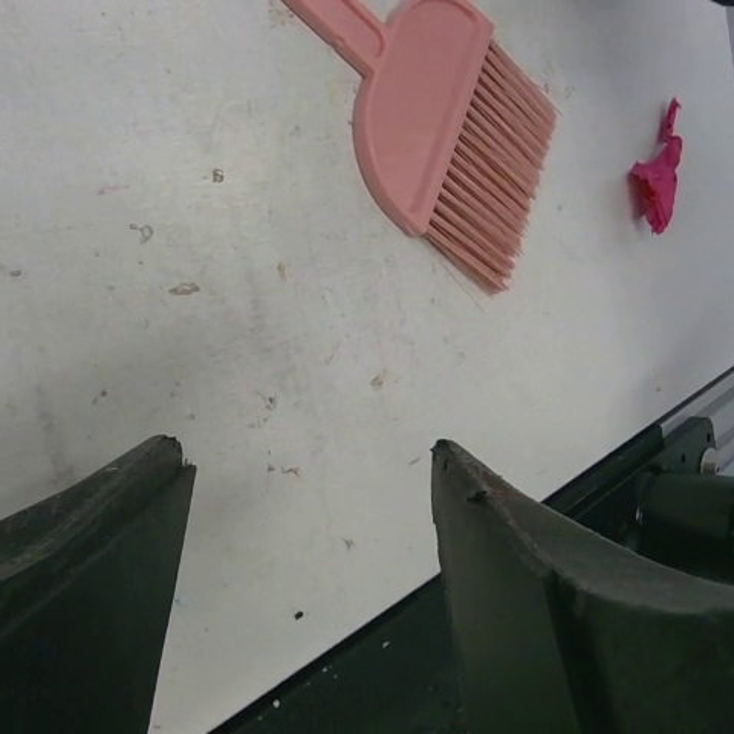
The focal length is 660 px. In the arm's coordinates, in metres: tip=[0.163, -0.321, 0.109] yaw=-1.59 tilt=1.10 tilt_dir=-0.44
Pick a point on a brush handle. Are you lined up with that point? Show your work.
Brush handle: pixel (357, 46)
Where the gripper would land if lowered straight down: (137, 438)
Error right in the image ≈ 0.089 m
Error up in the image ≈ 0.166 m
Image right, in the arm's axes = (cos(yaw), sin(yaw)) = (cos(-1.59), sin(-1.59)) = (-0.019, -1.000)
Image up, in the arm's axes = (-sin(yaw), cos(yaw)) = (1.000, -0.019)
Move = error right × image right + error up × image up = 0.089 × (-0.019, -1.000) + 0.166 × (1.000, -0.019) = (0.164, -0.092) m
New position = tip + move = (0.163, -0.321) + (0.164, -0.092) = (0.327, -0.413) m
Distance to move = √(0.164² + (-0.092)²) = 0.188 m
Lined up (within 0.02 m)? 0.188 ≥ 0.02, so no
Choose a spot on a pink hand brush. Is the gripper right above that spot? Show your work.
Pink hand brush: pixel (454, 118)
Where the gripper would land if lowered straight down: (137, 438)
Error right in the image ≈ 0.144 m
Error up in the image ≈ 0.148 m
Image right, in the arm's axes = (cos(yaw), sin(yaw)) = (cos(-1.59), sin(-1.59)) = (-0.019, -1.000)
Image up, in the arm's axes = (-sin(yaw), cos(yaw)) = (1.000, -0.019)
Move = error right × image right + error up × image up = 0.144 × (-0.019, -1.000) + 0.148 × (1.000, -0.019) = (0.145, -0.147) m
New position = tip + move = (0.163, -0.321) + (0.145, -0.147) = (0.308, -0.468) m
Distance to move = √(0.145² + (-0.147)²) = 0.206 m
Lined up (within 0.02 m)? 0.206 ≥ 0.02, so no
